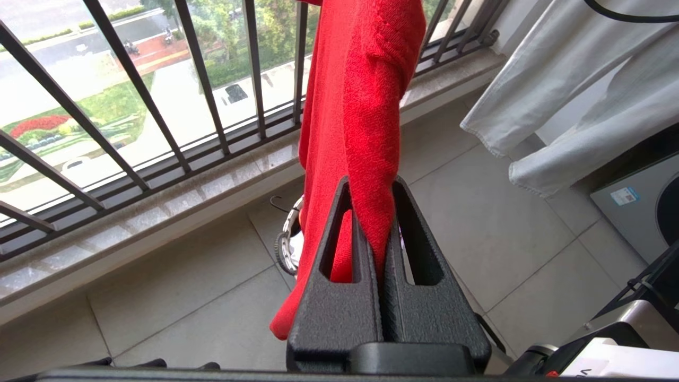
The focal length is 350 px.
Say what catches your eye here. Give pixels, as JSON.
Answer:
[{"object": "garment", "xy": [360, 106]}, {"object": "grey appliance", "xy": [642, 211]}]

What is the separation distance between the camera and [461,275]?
1.393 m

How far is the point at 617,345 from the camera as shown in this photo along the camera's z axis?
0.443m

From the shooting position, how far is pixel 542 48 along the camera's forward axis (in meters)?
0.806

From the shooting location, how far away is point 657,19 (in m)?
0.620

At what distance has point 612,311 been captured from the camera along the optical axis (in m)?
0.510

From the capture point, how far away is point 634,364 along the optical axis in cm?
39.5

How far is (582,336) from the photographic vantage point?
0.497 m

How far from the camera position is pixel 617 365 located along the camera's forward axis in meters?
0.411
